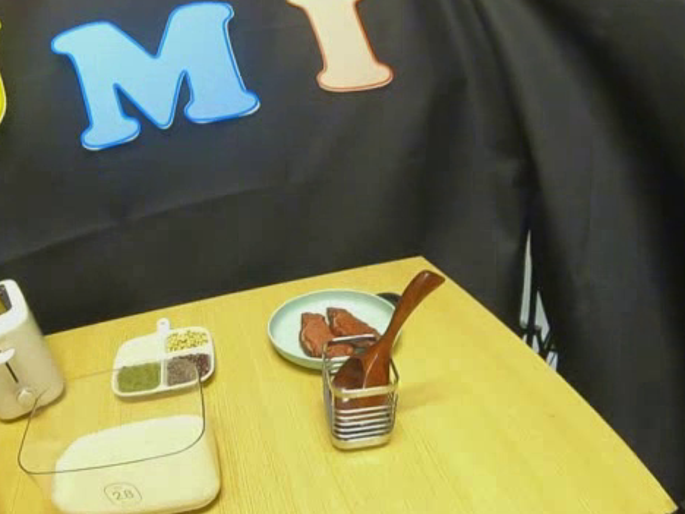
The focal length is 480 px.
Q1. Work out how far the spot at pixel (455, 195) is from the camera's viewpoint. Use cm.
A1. 100.9

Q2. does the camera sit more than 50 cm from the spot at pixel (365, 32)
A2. Yes

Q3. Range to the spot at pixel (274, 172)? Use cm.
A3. 91.0

